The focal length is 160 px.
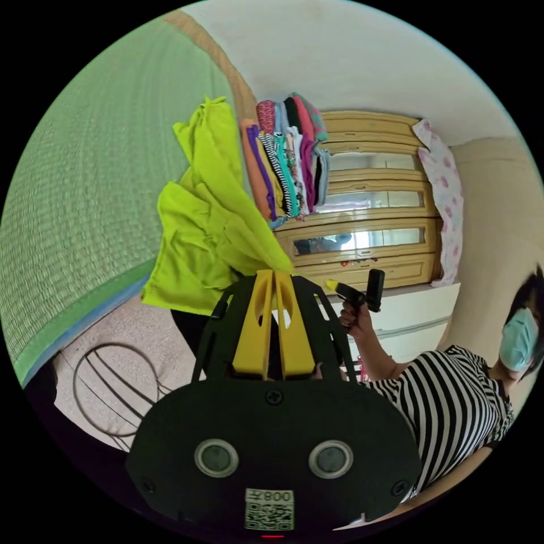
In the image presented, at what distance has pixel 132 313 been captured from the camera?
58.2 centimetres

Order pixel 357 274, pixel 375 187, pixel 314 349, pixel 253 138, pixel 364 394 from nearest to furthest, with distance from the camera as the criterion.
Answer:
pixel 364 394 < pixel 314 349 < pixel 253 138 < pixel 375 187 < pixel 357 274

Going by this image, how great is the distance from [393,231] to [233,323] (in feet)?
6.045

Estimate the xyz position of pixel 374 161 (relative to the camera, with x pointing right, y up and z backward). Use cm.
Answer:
(94.7, 109.7, -108.9)

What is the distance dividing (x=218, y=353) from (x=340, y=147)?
5.496 feet

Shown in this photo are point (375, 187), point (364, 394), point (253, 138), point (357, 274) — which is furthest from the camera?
point (357, 274)

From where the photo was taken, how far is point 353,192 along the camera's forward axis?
128.3 centimetres

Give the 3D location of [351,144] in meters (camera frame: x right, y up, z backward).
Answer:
(0.690, 1.193, -1.031)

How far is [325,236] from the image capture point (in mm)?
1533

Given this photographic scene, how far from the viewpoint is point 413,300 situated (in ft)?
4.800

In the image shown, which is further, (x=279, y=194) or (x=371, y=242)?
(x=371, y=242)

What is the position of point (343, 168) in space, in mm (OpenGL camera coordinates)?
(643, 1014, -1204)

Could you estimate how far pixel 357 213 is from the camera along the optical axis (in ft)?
4.470

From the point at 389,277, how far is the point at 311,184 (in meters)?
1.506

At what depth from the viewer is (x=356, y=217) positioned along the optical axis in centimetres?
137.9

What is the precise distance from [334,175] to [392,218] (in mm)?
722

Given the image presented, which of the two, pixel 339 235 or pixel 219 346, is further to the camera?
pixel 339 235

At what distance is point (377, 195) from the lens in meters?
1.239

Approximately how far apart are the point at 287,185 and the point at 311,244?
1.051m

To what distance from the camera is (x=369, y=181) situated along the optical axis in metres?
1.181

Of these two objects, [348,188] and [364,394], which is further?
[348,188]

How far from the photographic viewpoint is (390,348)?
176.1 centimetres

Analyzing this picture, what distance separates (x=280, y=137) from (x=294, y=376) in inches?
31.46
